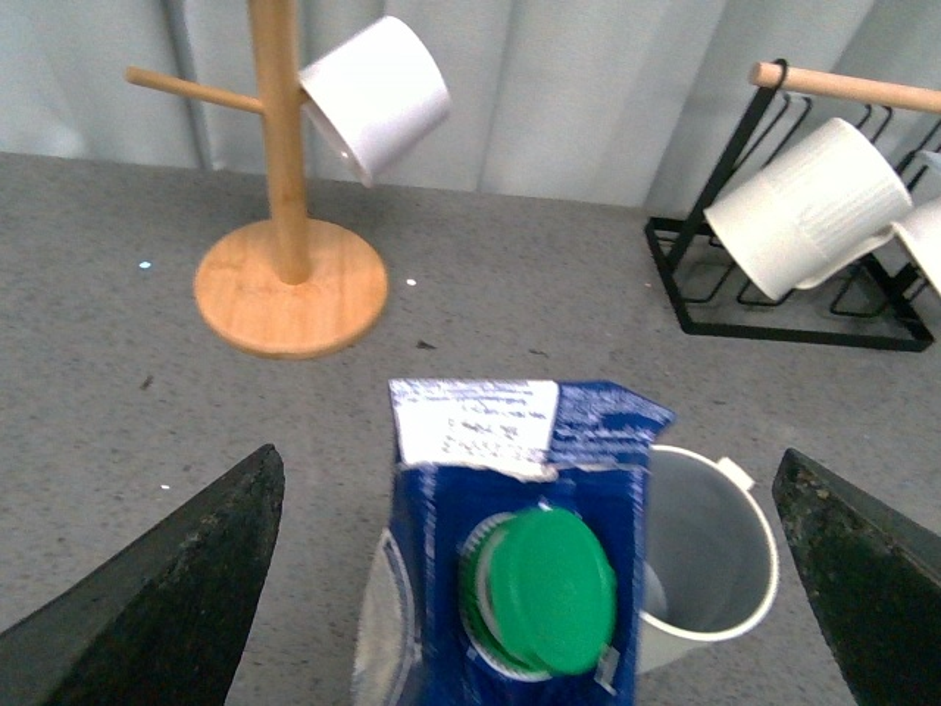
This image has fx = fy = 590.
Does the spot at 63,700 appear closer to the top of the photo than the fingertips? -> No
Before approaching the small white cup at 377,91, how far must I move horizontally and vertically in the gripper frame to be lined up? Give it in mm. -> 59 mm left, 36 mm up
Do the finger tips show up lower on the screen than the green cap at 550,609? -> No
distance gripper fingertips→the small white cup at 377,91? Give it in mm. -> Roughly 269 mm
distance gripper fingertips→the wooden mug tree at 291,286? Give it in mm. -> Roughly 335 mm
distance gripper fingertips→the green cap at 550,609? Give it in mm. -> Roughly 27 mm
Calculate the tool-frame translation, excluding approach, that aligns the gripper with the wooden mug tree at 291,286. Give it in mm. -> 131 mm left, 89 mm down
